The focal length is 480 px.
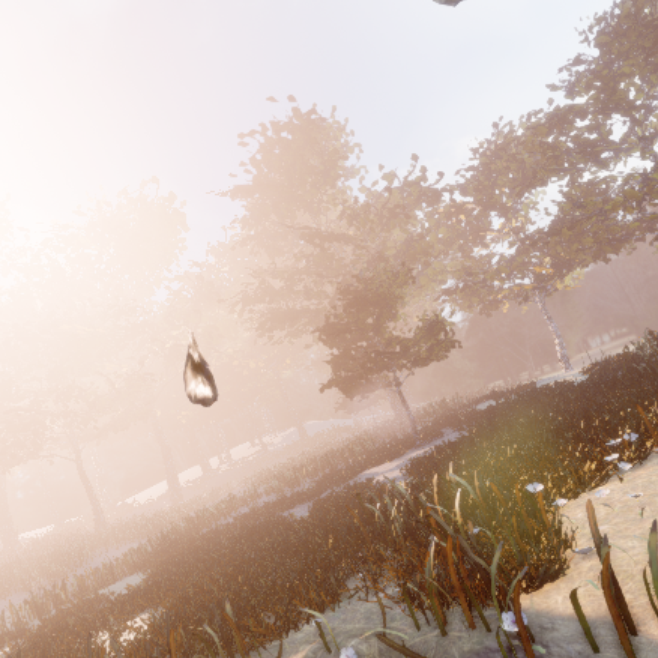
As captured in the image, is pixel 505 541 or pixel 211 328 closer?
pixel 505 541

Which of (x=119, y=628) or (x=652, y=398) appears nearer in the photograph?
(x=119, y=628)

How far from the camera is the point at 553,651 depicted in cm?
449

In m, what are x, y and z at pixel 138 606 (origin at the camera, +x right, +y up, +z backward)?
(-5.20, -7.55, -12.23)

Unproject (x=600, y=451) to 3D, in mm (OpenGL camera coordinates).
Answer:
(5129, -2376, -9484)

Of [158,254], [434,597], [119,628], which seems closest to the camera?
[434,597]

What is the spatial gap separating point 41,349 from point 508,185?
148 feet

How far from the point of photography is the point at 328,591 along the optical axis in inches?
320

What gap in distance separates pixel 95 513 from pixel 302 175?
35.4m

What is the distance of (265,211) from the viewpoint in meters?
41.1

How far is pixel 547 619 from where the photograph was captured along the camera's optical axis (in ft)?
16.6

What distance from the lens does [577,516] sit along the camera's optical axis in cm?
747

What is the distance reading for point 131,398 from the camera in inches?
1904

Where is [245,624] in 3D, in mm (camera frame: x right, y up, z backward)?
(-1357, -4745, -7324)

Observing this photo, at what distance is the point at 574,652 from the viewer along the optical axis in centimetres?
440

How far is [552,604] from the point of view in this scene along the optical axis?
530 cm

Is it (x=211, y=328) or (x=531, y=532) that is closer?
(x=531, y=532)

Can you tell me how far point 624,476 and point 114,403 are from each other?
46.5 meters

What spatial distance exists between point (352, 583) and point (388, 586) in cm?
100

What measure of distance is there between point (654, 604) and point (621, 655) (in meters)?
0.57

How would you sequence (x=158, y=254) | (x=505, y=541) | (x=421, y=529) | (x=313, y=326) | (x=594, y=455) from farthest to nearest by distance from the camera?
(x=158, y=254)
(x=313, y=326)
(x=594, y=455)
(x=421, y=529)
(x=505, y=541)

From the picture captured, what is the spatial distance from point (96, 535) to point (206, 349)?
21.5 m

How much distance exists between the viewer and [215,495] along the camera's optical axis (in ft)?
156
